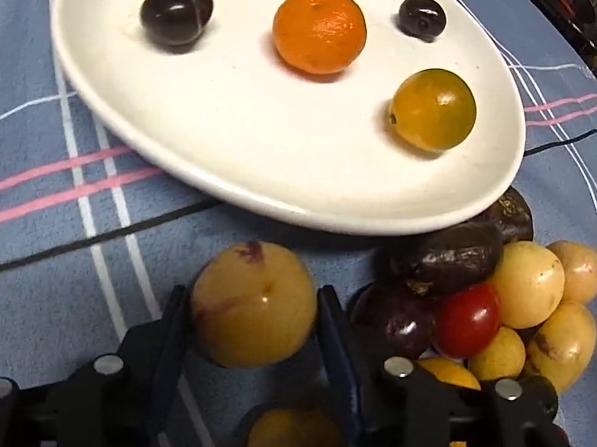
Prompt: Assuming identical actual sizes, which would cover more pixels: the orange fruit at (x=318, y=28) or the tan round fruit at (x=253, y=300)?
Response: the tan round fruit

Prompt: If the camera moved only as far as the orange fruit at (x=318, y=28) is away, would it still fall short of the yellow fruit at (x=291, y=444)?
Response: no

